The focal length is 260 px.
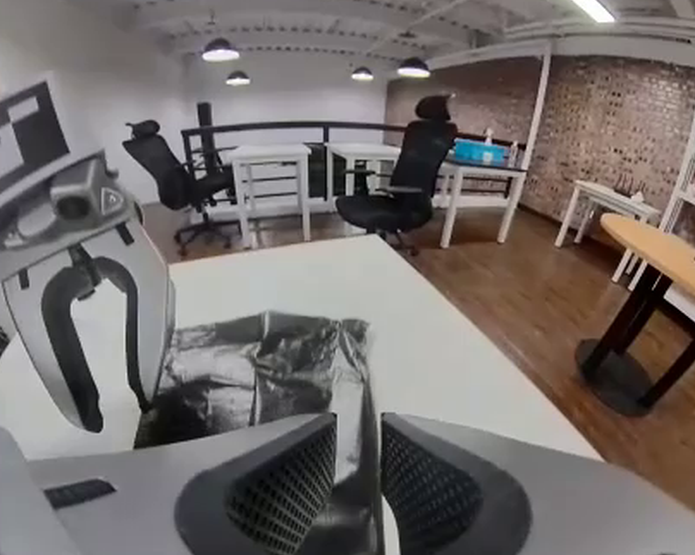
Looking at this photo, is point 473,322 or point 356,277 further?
point 473,322

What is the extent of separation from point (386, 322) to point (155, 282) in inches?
8.85

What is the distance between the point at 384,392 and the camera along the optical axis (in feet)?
0.693

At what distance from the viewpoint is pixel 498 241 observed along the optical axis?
2.449m

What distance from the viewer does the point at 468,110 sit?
13.701 feet

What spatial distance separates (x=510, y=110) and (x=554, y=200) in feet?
5.556

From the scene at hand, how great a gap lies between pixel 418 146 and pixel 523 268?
1.408 meters

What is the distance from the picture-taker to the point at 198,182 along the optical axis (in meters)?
1.954

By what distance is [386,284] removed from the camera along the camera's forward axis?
355mm

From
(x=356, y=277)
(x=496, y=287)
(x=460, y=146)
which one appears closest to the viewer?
(x=356, y=277)

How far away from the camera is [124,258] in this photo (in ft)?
0.437

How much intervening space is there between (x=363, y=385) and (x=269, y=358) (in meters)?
0.091

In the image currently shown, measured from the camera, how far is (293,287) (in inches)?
13.48

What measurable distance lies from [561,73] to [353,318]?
14.891 ft

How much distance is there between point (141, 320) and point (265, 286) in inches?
8.21

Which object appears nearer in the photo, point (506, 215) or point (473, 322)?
point (473, 322)

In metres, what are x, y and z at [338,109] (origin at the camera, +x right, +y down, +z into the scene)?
(-0.264, -3.999, 5.538)

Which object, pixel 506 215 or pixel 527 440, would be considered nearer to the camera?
pixel 527 440

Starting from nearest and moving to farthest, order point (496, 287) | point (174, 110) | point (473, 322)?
point (473, 322) → point (496, 287) → point (174, 110)

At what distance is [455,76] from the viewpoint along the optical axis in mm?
4240

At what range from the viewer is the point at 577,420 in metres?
0.844

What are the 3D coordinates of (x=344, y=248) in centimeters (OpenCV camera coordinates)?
(-0.5, -5.0, 44.1)

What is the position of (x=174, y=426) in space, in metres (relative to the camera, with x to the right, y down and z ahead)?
(-0.137, 0.116, 0.167)
